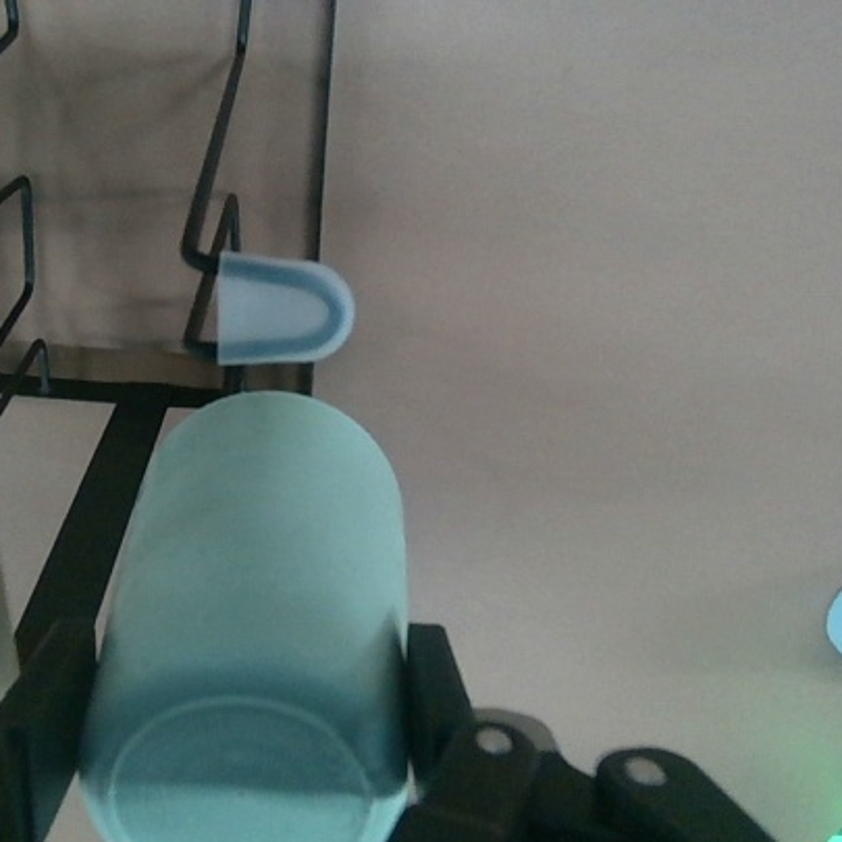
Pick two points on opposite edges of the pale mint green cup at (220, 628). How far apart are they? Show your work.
True size: about 5.2 cm
Opposite edges: (107, 628), (404, 628)
Size in the image = 404 - 107 = 297 px
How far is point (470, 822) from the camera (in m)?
0.091
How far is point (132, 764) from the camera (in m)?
0.123
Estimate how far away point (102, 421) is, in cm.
33.6
